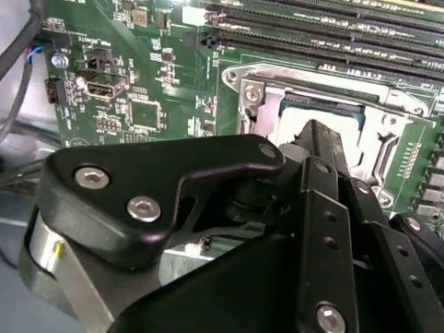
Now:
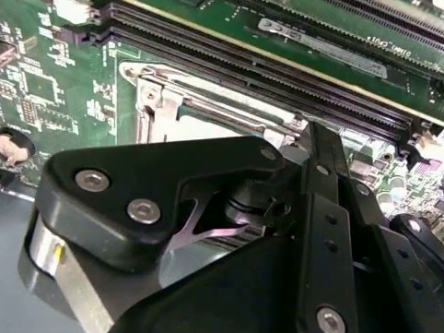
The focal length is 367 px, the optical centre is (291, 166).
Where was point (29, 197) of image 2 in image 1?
hidden
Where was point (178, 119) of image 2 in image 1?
[280, 114]
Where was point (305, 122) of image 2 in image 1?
[400, 94]
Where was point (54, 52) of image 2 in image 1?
[162, 74]
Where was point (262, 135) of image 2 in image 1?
[361, 115]
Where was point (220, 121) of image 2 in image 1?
[320, 108]
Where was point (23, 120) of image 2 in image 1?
hidden
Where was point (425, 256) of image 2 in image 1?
on the gripper
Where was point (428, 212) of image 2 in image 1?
out of view
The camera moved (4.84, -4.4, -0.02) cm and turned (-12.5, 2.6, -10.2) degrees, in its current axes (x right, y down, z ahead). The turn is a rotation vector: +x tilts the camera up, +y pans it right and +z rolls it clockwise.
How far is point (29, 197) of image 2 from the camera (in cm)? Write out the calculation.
Same point in image 1: hidden, so can't triangulate
Estimated depth ≈ 24.1 cm
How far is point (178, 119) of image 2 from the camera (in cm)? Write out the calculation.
Same point in image 1: (280, 114)
Lens distortion: small
With the camera's turn undone = (280, 114) rotated by (12.5, -2.6, 10.2) degrees = (280, 26)
Parallax in x = 280 - 178 = 102 px
Pixels from centre = 280 - 291 = -11 px
Depth = (focal length * move right - pixels from centre * move ahead) / parallax = (367 * 4.84 - (-11) * (-0.02)) / 102 = (1776.28 - 0.22) / 102 = 1776.06 / 102 = 17.4 cm
